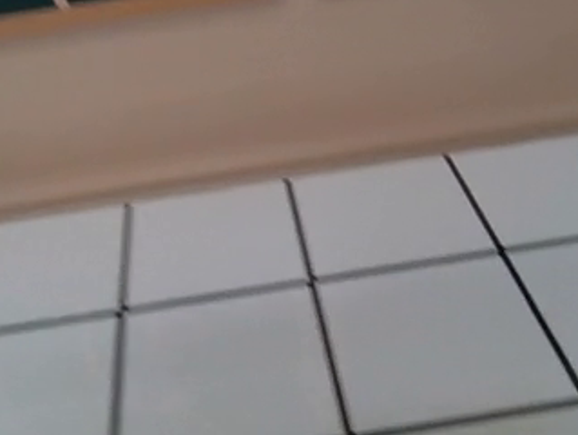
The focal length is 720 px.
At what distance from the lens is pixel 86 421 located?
31.1 cm

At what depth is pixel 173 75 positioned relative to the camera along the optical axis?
445 mm

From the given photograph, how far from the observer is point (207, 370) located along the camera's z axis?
12.98 inches

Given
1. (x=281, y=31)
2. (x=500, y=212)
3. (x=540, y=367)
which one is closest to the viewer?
(x=540, y=367)

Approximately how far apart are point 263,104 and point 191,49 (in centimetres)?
5.7

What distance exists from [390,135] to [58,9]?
0.725 ft

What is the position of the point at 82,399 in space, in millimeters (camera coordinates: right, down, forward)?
(-96, 84, 321)

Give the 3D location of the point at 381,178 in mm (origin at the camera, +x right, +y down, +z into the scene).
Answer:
(56, -23, 442)

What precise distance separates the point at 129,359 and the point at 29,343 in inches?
2.21

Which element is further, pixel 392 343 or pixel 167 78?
pixel 167 78

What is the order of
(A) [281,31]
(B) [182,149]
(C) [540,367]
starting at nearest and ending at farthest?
(C) [540,367] → (A) [281,31] → (B) [182,149]

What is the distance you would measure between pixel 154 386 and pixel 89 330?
5.6 cm

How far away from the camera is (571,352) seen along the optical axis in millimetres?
320

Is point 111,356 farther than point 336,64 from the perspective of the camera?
No

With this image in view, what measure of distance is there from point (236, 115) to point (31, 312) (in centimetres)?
18.0

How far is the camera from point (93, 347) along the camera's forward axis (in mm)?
348

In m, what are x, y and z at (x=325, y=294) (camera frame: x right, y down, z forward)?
(0.018, 0.040, 0.364)

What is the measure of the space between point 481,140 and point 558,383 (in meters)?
0.209

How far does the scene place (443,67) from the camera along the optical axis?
0.467 meters

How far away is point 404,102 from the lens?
0.475 metres

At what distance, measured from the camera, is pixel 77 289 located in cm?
38.5

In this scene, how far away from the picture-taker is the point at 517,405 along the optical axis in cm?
30.0

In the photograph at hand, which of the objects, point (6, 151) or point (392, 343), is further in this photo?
point (6, 151)
